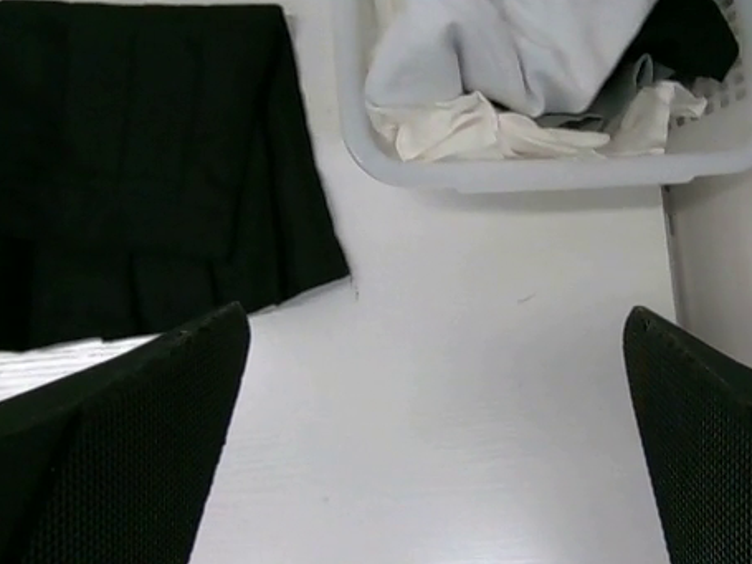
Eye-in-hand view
The clothing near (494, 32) doesn't move. Which way, right or left, does the black fabric near (119, 181) need to travel in the image to reach it?
Answer:
right
With a forward move of 41 cm, do the fingertips end up short of where they'd be level with the black fabric near (119, 181)? (Y/N)
Answer:
N
Down or up in the picture: which way must the black fabric near (119, 181) go to end up at the clothing?
Answer:
up
